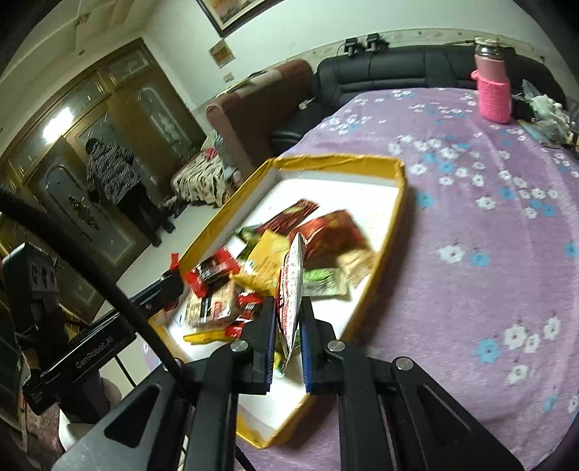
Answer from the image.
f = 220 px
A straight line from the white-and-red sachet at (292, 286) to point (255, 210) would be 0.25 metres long.
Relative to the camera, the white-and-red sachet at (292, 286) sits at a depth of 0.11 metres.
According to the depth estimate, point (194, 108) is 2.53 metres from the camera.
